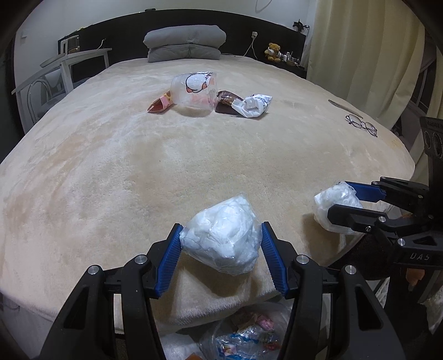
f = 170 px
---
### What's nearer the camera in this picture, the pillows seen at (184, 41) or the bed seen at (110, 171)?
The bed.

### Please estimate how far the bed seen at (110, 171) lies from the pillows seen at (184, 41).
~143.1cm.

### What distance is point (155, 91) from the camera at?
~33.4cm.

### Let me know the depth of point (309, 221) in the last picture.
~16.8cm.

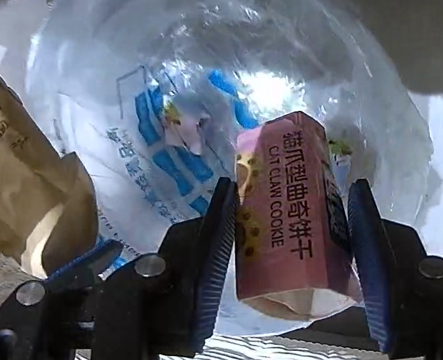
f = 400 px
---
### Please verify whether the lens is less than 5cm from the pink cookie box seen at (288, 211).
No.

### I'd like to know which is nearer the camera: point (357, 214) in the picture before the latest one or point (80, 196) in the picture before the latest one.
Point (357, 214) in the picture before the latest one.

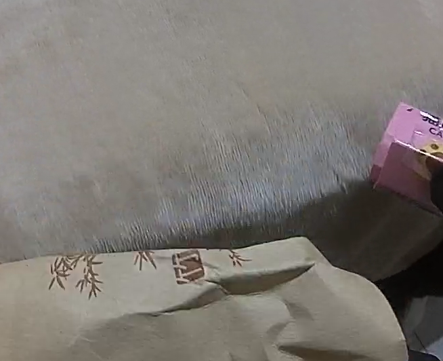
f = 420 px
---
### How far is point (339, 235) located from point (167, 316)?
~15.5cm.

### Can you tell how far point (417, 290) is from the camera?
~45.9cm.

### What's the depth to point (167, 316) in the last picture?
~7.7cm.

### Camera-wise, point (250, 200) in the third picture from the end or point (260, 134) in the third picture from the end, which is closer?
Point (250, 200) in the third picture from the end.

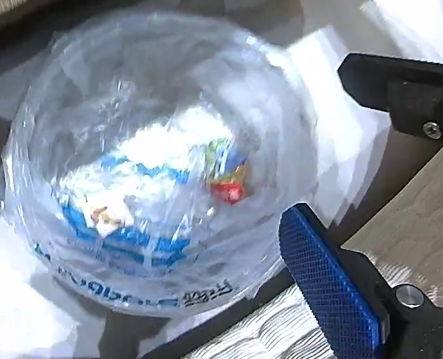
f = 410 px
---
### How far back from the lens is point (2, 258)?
~31.4cm.

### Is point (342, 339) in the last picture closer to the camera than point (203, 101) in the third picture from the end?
Yes.

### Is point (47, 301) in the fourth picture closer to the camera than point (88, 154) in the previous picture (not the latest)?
No.

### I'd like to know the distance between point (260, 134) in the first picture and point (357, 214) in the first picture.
~16.8cm.

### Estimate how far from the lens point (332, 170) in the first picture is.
~21.8cm.

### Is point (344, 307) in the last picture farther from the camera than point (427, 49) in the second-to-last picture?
No.

